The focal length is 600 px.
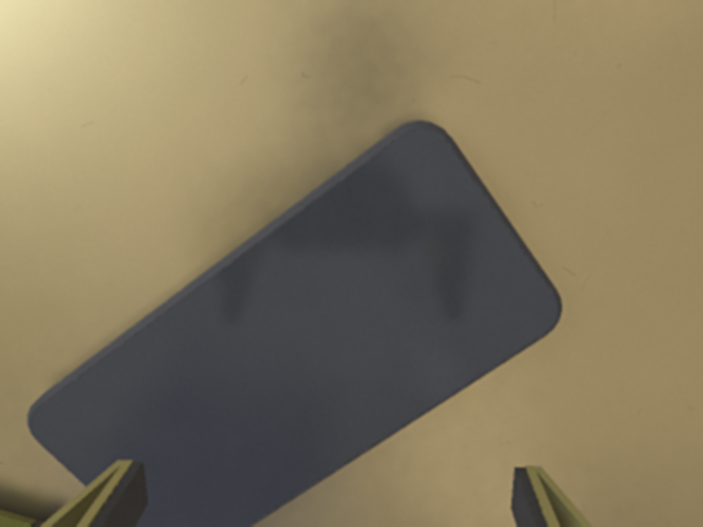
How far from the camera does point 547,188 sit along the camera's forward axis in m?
0.168

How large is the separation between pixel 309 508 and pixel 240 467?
0.102 ft

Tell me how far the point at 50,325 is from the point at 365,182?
10.4 cm

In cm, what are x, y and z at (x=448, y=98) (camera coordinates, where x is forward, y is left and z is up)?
(16.1, -2.6, 4.4)

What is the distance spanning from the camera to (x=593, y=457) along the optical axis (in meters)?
0.194

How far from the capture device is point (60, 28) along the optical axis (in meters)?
0.158

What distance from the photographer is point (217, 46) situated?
0.158 m

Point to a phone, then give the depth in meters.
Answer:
(308, 340), 0.174 meters

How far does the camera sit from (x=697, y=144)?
16.3 centimetres

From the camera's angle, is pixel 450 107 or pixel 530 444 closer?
pixel 450 107

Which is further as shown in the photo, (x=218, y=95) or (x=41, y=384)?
(x=41, y=384)

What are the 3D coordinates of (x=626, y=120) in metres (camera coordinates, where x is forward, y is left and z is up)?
(0.162, -0.075, 0.039)

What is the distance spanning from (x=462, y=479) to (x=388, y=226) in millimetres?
92

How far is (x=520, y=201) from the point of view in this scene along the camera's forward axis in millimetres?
169

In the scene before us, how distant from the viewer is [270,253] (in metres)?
0.167

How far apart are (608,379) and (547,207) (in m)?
0.060

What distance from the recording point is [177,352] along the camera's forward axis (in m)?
0.176
